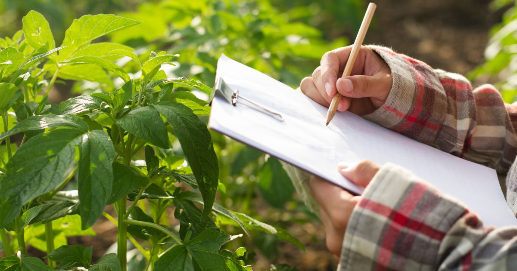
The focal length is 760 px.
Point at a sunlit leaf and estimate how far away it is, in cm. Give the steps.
Pixel: (38, 32)
Edge pixels: (28, 13), (47, 51)
Size in the image = √((47 - 28)² + (51 - 13)²) = 42 px
Real size ≈ 5.0 cm
Distance from the camera = focal length × real size / size in the image = 760 × 5.0 / 42 = 90.5 cm
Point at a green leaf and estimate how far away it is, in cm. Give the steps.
Pixel: (194, 148)
Edge pixels: (173, 101), (211, 209)
Size in the image = √((211 - 173)² + (209 - 101)²) = 114 px
Real size ≈ 11.8 cm
Distance from the camera = focal length × real size / size in the image = 760 × 11.8 / 114 = 78.7 cm
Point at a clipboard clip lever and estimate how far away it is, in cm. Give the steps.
Pixel: (240, 99)
Edge pixels: (215, 85), (283, 120)
Size in the image = √((283 - 215)² + (120 - 85)²) = 76 px
Real size ≈ 7.9 cm
Distance from the camera = focal length × real size / size in the image = 760 × 7.9 / 76 = 79.0 cm
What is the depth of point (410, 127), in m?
0.957
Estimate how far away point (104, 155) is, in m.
0.735
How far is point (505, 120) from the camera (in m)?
0.984
